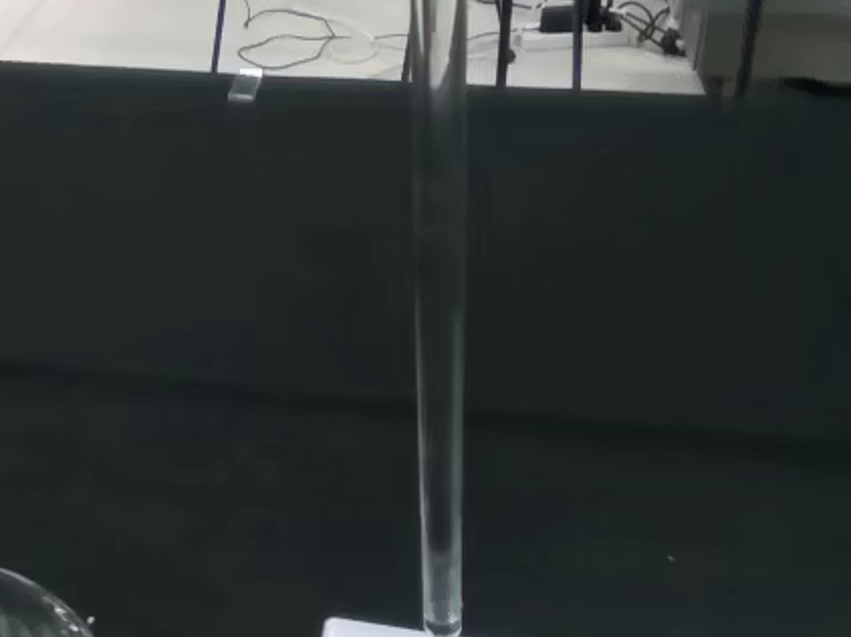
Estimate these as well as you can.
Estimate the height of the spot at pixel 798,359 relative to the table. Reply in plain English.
Relative to the table, the height of the spot at pixel 798,359 is 0.0 inches.

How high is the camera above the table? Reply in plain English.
The lens's height over the table is 14.9 inches.

